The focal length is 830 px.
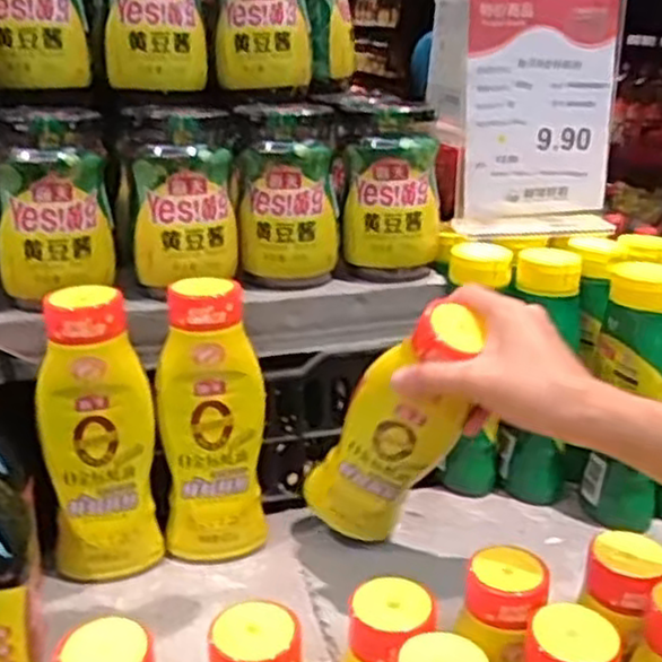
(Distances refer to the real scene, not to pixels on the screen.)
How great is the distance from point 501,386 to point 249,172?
0.925 ft

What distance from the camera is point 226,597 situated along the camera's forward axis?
2.047 ft

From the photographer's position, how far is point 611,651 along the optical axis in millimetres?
464

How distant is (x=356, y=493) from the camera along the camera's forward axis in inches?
25.06

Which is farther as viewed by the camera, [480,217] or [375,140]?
[480,217]

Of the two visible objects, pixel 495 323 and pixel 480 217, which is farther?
pixel 480 217

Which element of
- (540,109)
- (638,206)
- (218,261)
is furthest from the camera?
(638,206)

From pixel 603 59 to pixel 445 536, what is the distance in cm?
44.8

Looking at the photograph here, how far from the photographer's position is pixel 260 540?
2.215 feet

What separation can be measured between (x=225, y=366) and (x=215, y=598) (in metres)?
0.17

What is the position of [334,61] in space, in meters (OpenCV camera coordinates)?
(0.004, -0.268, 0.820)

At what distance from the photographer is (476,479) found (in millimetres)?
757

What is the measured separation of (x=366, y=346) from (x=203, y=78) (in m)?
0.27

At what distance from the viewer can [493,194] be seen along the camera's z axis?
2.501 feet

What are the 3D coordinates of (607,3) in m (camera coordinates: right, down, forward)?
(0.245, -0.290, 0.719)

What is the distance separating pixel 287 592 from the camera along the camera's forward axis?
24.92 inches

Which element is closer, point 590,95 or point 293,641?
point 293,641

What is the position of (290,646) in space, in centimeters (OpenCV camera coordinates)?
(-2.3, 18.0, 47.8)

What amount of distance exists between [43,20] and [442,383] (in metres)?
0.42

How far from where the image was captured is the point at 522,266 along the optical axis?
0.69 metres

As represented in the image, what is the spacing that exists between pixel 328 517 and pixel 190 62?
15.44 inches

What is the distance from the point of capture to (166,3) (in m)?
0.67

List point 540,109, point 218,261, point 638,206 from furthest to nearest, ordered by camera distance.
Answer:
1. point 638,206
2. point 540,109
3. point 218,261
